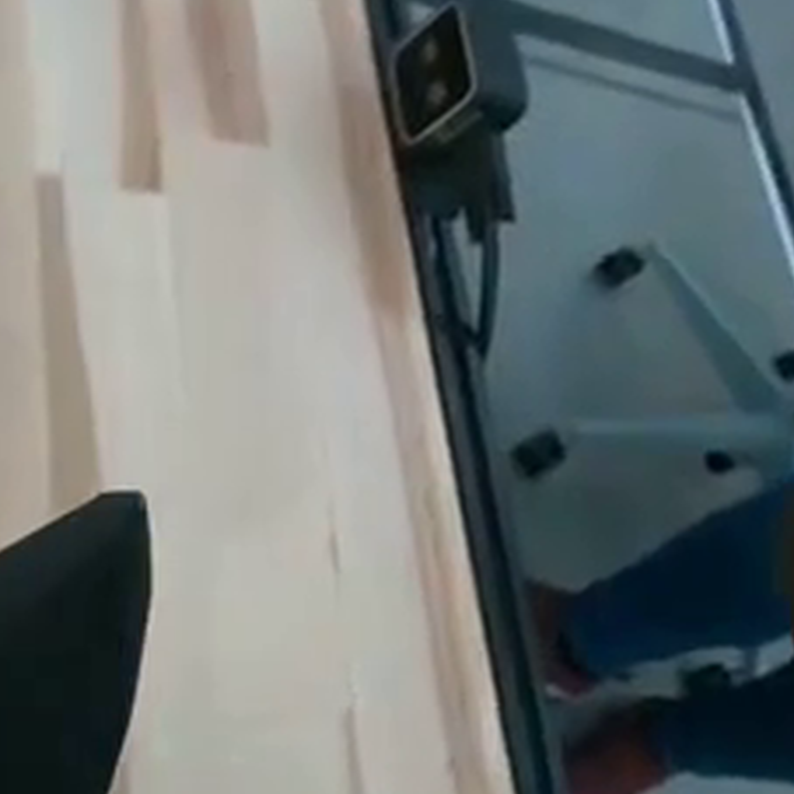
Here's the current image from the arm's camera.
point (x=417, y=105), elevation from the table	0.8 inches
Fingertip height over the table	8.8 inches
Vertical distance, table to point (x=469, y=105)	1.7 inches
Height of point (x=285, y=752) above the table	0.0 inches
